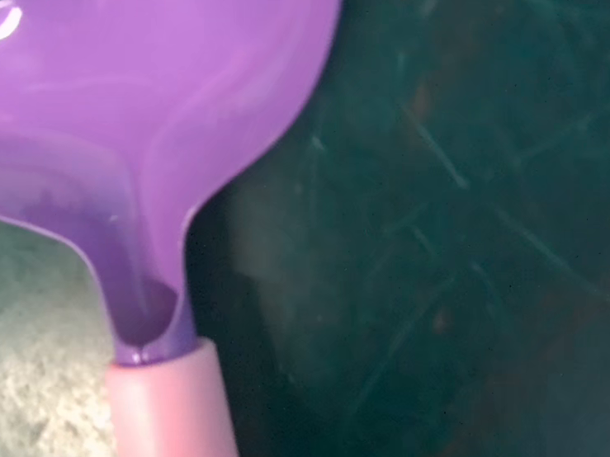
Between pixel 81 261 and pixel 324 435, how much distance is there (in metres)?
0.05

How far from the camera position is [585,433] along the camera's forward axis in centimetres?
9.0

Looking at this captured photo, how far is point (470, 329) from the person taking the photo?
0.09 m

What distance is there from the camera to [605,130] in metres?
0.09

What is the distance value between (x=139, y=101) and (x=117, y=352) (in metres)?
0.04

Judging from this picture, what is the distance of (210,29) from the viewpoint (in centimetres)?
8.4

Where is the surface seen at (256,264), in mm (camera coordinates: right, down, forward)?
(-8, 6, 90)

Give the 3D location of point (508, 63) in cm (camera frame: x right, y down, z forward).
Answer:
(2.7, -2.1, 8.9)

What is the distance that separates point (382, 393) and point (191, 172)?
4.4 centimetres

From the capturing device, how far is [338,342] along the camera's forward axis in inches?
3.56

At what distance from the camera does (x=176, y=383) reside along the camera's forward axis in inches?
2.87

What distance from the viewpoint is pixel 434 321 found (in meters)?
0.09

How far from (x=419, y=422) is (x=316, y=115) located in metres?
0.05

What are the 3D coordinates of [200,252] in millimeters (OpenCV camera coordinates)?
(-17, 4, 90)

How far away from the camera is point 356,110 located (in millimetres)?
89

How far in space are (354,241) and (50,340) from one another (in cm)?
5.4

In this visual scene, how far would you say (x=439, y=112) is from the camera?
89 millimetres
